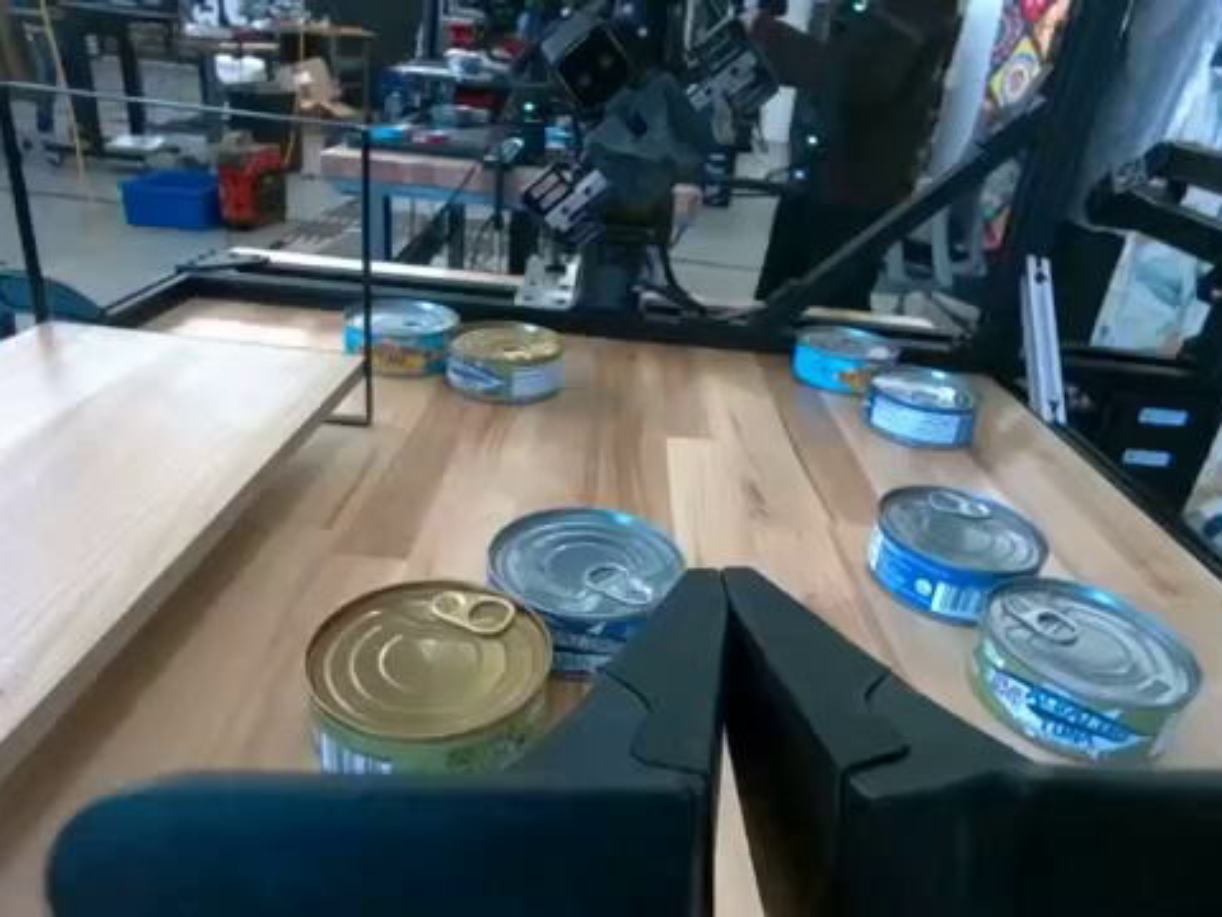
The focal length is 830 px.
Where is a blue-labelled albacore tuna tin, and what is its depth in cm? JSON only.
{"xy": [955, 543], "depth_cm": 41.1}
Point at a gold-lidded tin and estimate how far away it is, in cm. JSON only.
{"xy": [428, 653], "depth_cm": 29.7}
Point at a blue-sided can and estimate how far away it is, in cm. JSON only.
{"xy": [841, 355], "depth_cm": 67.5}
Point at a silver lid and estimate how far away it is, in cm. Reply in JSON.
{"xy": [1101, 650], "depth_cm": 34.1}
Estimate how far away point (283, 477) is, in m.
0.46
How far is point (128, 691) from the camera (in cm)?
30.5
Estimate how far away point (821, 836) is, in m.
0.07
